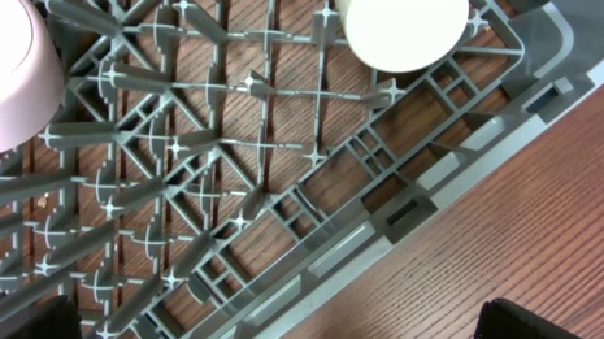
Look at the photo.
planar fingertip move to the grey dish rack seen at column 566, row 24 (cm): 16.0 to the right; 4.6 up
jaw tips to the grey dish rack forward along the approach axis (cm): 17.5
